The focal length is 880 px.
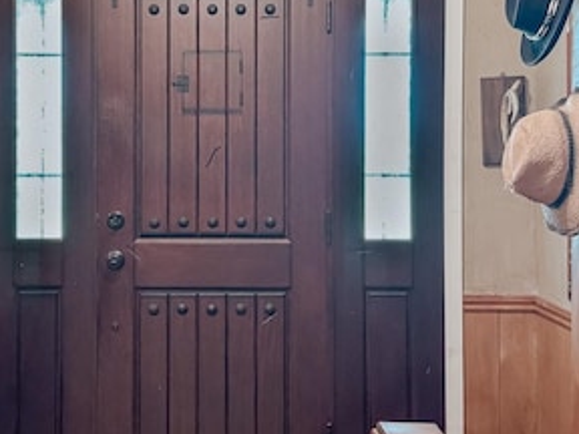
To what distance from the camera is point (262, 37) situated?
10.1ft

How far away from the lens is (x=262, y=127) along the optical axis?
3126 millimetres

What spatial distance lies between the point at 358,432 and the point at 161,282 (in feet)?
2.89

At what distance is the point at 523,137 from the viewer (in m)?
1.76

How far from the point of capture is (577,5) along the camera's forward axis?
1796 millimetres

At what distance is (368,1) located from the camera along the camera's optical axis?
3.13m

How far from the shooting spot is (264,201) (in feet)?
10.3

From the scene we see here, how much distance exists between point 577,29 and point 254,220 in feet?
5.14

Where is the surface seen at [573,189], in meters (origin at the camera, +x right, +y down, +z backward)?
(0.54, -0.05, -1.73)

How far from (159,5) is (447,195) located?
4.03ft

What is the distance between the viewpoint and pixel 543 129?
173cm

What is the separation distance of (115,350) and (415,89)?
1.42m

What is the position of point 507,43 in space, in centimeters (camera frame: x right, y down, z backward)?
(77, -62, -317)

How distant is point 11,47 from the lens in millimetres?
3027

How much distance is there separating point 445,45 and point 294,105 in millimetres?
577

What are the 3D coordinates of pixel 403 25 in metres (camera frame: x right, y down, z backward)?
(0.40, -0.69, -3.15)

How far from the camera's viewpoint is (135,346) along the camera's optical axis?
315 centimetres

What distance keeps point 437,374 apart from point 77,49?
68.0 inches
